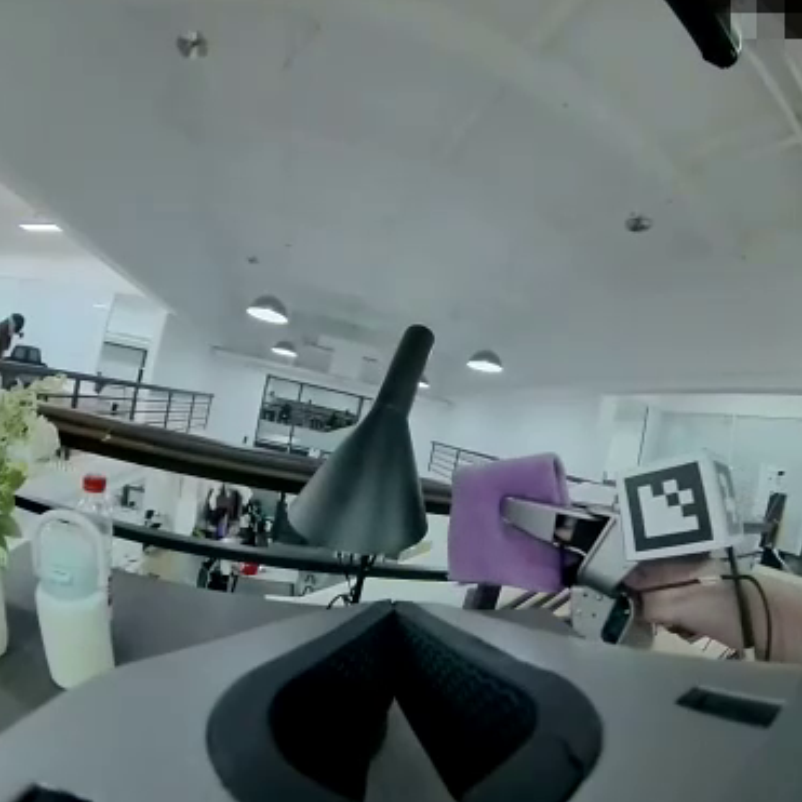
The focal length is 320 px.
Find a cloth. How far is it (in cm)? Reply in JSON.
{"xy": [480, 532], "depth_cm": 32.2}
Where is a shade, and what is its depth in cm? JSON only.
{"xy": [366, 480], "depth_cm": 30.7}
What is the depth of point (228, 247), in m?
3.541
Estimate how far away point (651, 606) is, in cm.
19.0
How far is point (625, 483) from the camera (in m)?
0.195
